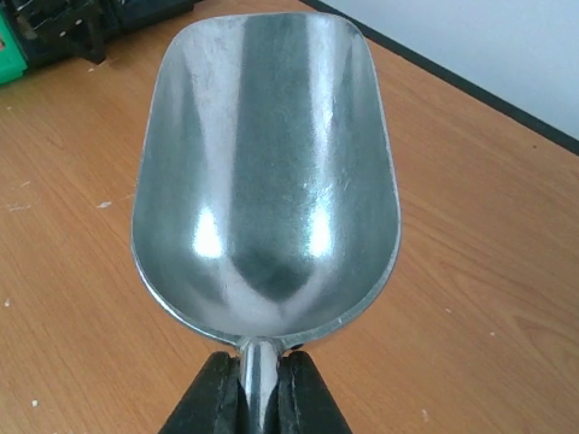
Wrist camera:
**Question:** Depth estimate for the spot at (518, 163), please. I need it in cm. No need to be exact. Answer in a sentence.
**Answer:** The camera depth at the spot at (518, 163) is 48 cm.

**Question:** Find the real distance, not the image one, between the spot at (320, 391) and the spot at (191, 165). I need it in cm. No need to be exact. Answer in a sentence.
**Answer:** As the crow flies, the spot at (320, 391) to the spot at (191, 165) is 6 cm.

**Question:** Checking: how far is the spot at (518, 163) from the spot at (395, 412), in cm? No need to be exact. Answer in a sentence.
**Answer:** The Euclidean distance from the spot at (518, 163) to the spot at (395, 412) measures 28 cm.

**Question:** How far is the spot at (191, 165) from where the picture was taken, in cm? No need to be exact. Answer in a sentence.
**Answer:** Along the camera's viewing axis, the spot at (191, 165) is 11 cm out.

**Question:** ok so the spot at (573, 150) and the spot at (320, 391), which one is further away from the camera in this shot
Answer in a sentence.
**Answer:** In this photo, of the spot at (573, 150) and the spot at (320, 391), the more distant one is the spot at (573, 150).

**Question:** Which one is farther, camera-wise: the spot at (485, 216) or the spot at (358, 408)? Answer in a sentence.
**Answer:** Measured from the camera, the farther of the spot at (485, 216) and the spot at (358, 408) is the spot at (485, 216).

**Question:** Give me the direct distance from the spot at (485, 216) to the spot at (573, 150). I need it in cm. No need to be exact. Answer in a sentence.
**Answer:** Between the spot at (485, 216) and the spot at (573, 150), the distance is 15 cm.

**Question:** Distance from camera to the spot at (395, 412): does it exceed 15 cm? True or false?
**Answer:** True.

